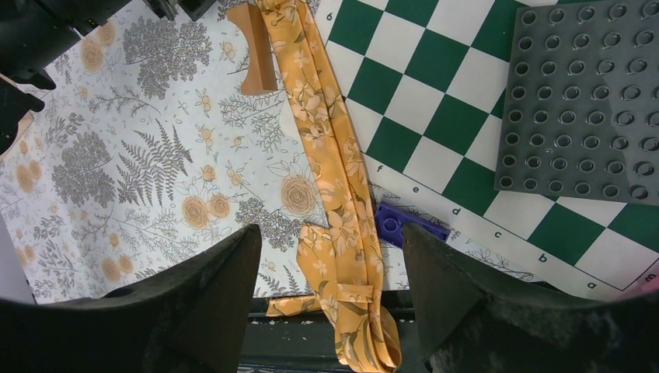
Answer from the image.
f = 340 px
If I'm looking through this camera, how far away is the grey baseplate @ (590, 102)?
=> The depth is 22.1 cm.
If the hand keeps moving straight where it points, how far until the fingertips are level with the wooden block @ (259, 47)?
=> 21.1 cm more.
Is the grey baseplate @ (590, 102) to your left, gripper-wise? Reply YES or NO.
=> NO
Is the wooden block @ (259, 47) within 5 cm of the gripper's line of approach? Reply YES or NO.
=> NO
